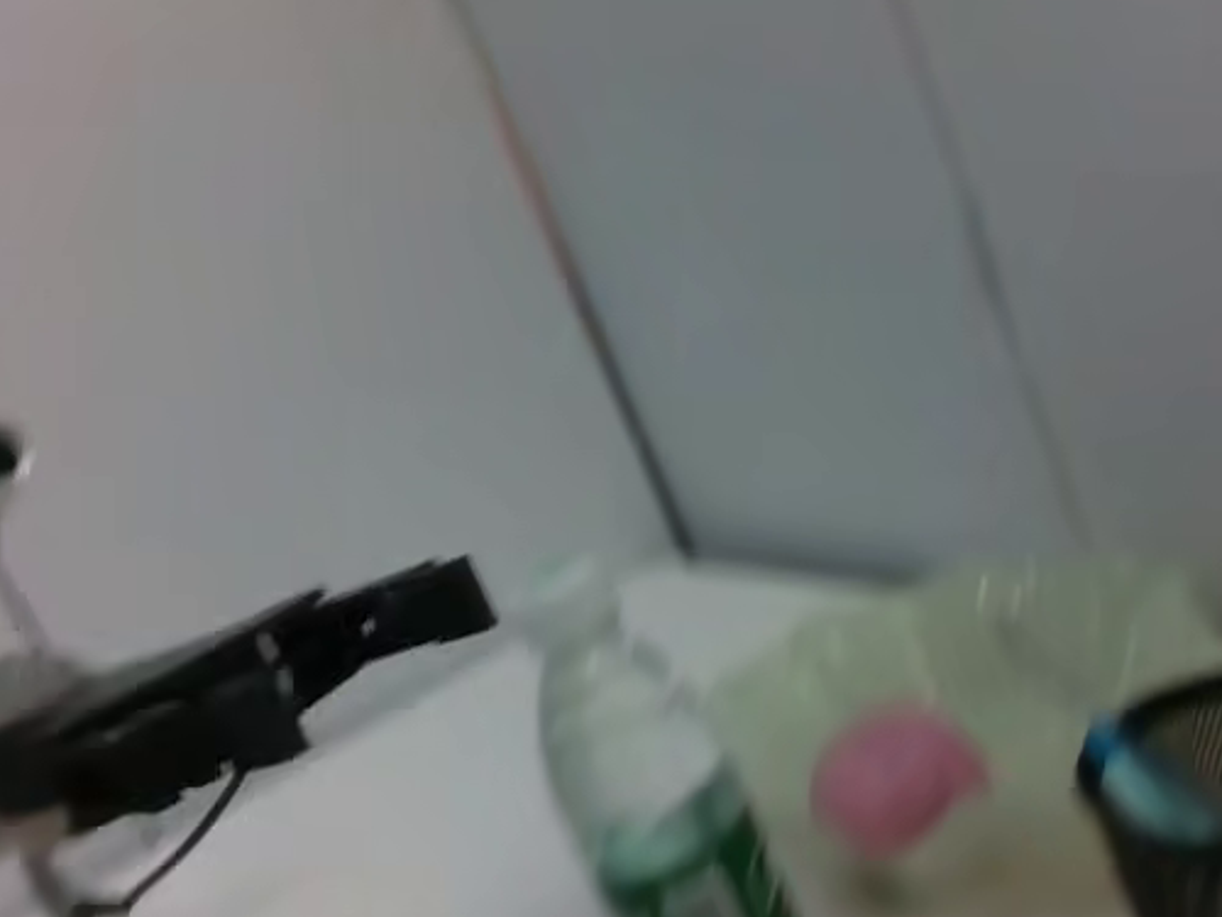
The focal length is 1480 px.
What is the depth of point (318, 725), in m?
0.93
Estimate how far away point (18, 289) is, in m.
0.82
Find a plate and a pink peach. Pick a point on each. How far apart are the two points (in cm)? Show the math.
Plate: pixel (1047, 637), depth ≈ 63.1 cm
Pink peach: pixel (898, 786), depth ≈ 52.1 cm
Offset across the image ≈ 9.4 cm
Depth offset = 63.1 - 52.1 = 11.0 cm
Straight-line distance = sqrt(offset across the image^2 + depth offset^2) = sqrt(9.4^2 + 11.0^2) = 14.5 cm
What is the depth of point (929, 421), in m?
0.74
